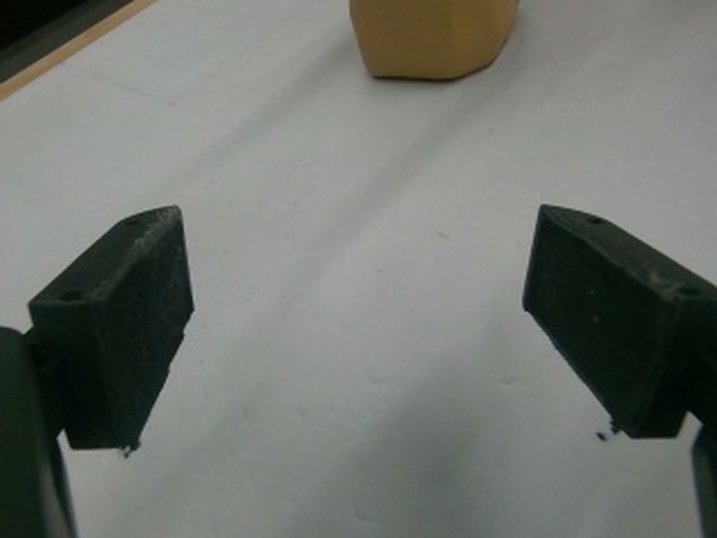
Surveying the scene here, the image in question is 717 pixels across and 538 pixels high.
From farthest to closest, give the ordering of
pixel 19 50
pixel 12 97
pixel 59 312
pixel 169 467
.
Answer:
1. pixel 19 50
2. pixel 12 97
3. pixel 169 467
4. pixel 59 312

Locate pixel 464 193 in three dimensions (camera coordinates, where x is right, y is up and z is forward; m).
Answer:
(0.038, 0.027, 0.179)

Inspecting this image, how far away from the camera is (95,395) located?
7.4cm

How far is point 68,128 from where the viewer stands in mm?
281

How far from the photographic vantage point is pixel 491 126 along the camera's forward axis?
199 millimetres

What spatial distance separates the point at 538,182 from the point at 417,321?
70 mm

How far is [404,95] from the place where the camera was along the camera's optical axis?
0.739ft

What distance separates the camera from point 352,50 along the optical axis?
0.859 ft

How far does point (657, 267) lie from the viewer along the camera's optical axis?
81mm

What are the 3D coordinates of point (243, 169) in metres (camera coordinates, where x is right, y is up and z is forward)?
(-0.052, 0.045, 0.217)

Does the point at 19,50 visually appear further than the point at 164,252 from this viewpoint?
Yes

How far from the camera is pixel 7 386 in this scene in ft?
0.20

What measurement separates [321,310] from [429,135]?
0.299ft

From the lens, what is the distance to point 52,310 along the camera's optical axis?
7.0 cm

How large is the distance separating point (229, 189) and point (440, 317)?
11.3 centimetres

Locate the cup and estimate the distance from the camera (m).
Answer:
[433,34], 0.205 m

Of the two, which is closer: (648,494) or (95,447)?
(95,447)

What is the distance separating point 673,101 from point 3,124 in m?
0.37
